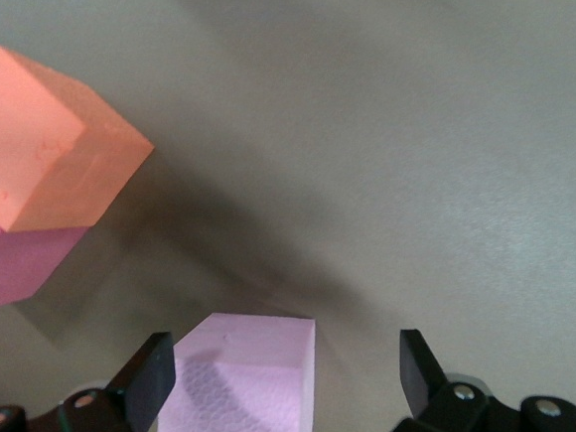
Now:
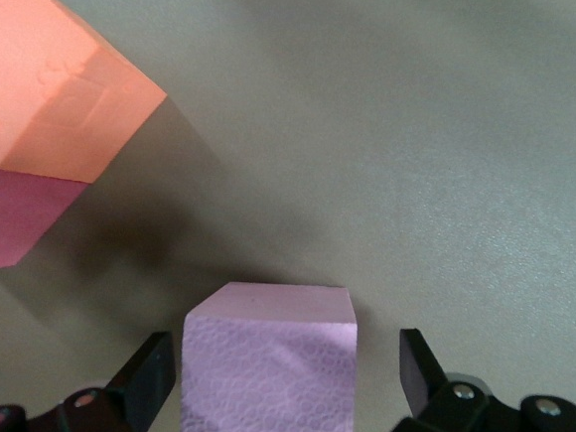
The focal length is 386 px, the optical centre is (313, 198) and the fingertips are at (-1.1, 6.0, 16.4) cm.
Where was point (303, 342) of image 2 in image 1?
[257, 382]
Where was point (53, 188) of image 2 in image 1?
[57, 236]
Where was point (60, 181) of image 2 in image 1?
[63, 230]
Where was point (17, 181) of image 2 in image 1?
[25, 236]
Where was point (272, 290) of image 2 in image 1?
[245, 324]
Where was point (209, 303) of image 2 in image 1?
[188, 340]
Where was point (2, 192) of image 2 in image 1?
[14, 247]
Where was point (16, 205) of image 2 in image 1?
[27, 254]
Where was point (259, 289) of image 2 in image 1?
[234, 323]
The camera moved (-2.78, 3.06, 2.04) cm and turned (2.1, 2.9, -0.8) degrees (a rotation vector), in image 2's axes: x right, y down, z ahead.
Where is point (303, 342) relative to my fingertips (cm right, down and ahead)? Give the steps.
Match in image 1: (257, 382)
Lens distortion: small
Without the rotation = (257, 382) rotated by (-2.1, -2.9, 0.8) degrees = (233, 400)
Shift in x = 233 − 303 = -70 px
Pixels from centre = 233 − 313 = -80 px
Depth = (focal length × move right − pixels from centre × move ahead) ÷ shift = (386 × (-2.78) − (-80) × 2.04) ÷ (-70) = (-1073.08 − (-163.2)) ÷ (-70) = -909.88 ÷ (-70) = 13.0 cm
Right of the camera = (x − centre x) × depth ÷ focal length = (303 − 313) × 13.0 ÷ 386 = -0.3 cm
Down from the camera = (y − centre y) × depth ÷ focal length = (342 − 198) × 13.0 ÷ 386 = 4.8 cm
Offset = (right, down, depth) − fingertips = (-0.3, 4.8, 13.0) − (-1.1, 6.0, 16.4) = (0.8, -1.2, -3.4) cm
If I closed now, would that point be between the fingertips? maybe
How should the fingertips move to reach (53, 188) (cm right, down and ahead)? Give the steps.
Match in image 1: (57, 236)
Lens distortion: small
Without the rotation = (57, 236) rotated by (-2.1, -2.9, 0.8) degrees = (26, 248)
Shift in y = 248 − 188 = 60 px
Pixels from centre = 248 − 198 = 50 px
Depth = (focal length × move down − pixels from centre × move ahead) ÷ shift = (386 × 3.06 − 50 × 2.04) ÷ 60 = (1181.16 − 102) ÷ 60 = 1079.16 ÷ 60 = 18.0 cm
Right of the camera ≈ -12.3 cm
Down from the camera ≈ -0.5 cm
Offset = (right, down, depth) − fingertips = (-12.3, -0.5, 18.0) − (-1.1, 6.0, 16.4) = (-11.2, -6.5, 1.6) cm
If I closed now, would that point be between the fingertips? no
